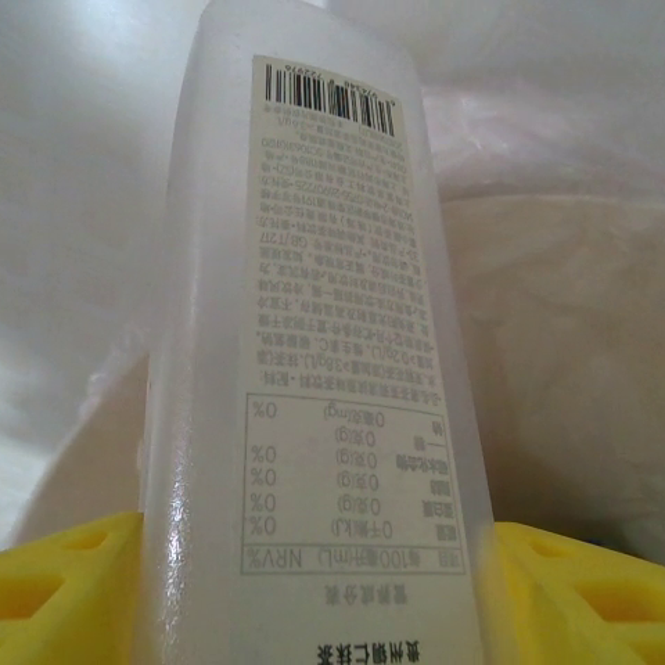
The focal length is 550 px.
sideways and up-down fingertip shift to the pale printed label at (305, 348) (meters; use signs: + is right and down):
(0.00, -0.04)
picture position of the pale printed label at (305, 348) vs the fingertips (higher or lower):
higher
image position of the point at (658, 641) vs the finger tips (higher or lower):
lower
